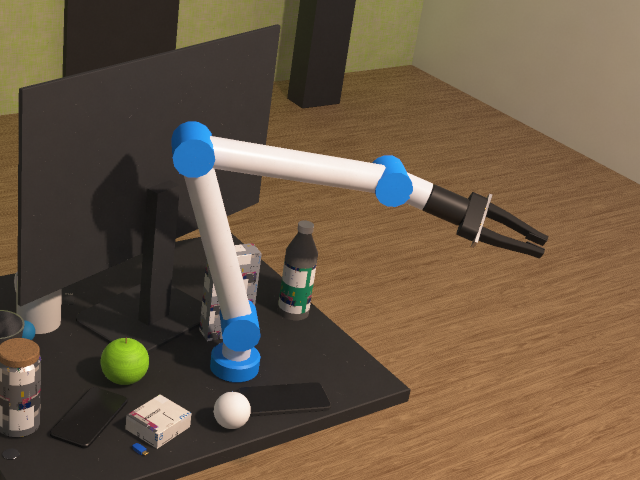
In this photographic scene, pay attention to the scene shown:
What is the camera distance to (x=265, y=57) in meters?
1.99

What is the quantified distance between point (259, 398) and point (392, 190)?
1.375 ft

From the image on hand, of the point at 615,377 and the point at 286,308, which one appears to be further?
the point at 615,377

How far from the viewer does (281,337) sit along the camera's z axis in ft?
6.60

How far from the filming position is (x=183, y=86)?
1828 mm

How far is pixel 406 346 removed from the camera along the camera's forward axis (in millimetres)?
3231

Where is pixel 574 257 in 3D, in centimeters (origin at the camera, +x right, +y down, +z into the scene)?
(92.3, 6.3, 390.6)

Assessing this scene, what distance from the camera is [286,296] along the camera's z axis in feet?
6.73

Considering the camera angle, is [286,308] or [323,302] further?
[323,302]

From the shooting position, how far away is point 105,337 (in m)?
1.92

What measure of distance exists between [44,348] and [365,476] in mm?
1077

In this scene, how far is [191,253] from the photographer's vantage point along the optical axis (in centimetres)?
224.4

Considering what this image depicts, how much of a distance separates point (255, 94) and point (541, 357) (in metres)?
1.63

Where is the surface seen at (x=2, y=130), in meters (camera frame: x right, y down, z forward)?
(-1.235, -0.426, 4.187)

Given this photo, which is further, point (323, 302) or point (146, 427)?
point (323, 302)

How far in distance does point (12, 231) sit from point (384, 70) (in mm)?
2499

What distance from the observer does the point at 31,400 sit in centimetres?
163.8
